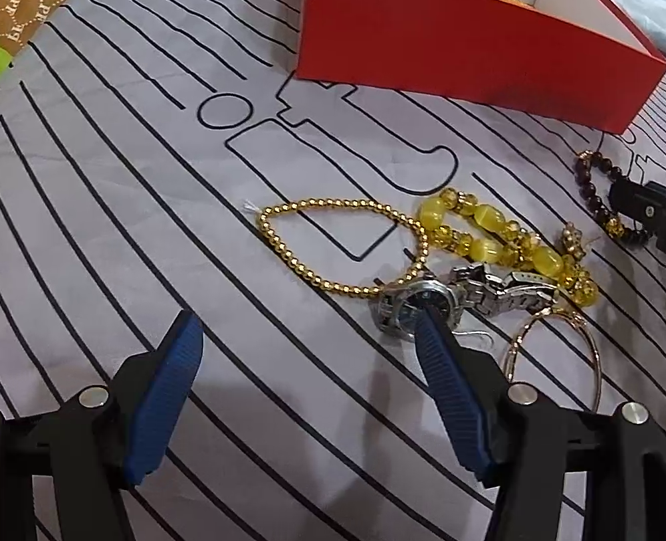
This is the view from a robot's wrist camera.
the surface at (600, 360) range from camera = 15.0 cm
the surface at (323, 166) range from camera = 16.7 cm
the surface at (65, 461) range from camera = 5.7 cm
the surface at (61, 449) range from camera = 5.9 cm
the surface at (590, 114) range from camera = 20.8 cm
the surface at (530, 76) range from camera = 18.5 cm
